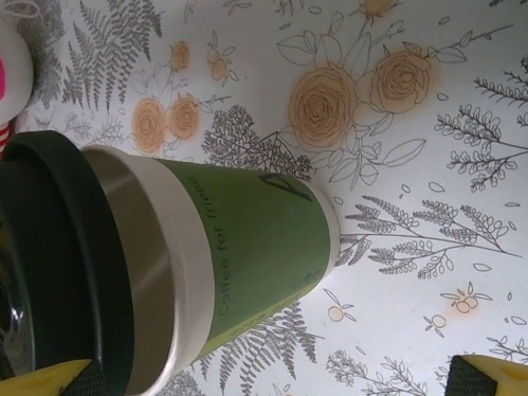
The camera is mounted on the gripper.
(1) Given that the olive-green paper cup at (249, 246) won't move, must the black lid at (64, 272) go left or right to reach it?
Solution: right
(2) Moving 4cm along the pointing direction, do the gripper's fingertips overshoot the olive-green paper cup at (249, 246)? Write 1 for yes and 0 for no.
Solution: 0
